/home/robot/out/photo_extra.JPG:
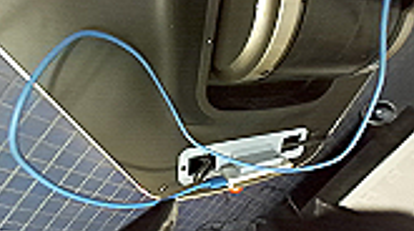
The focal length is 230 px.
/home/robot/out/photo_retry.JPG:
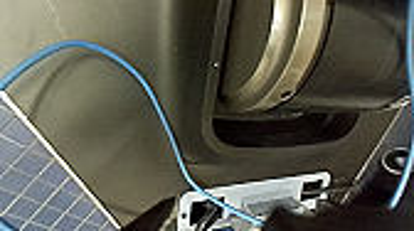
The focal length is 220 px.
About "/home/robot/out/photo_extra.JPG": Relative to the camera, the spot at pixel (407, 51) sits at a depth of 1067 millimetres.
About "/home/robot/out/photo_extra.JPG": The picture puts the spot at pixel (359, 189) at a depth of 944 millimetres.
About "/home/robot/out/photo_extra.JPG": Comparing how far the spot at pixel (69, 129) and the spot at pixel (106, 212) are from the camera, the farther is the spot at pixel (106, 212).
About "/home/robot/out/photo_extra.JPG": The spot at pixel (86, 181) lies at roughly 613 millimetres from the camera.
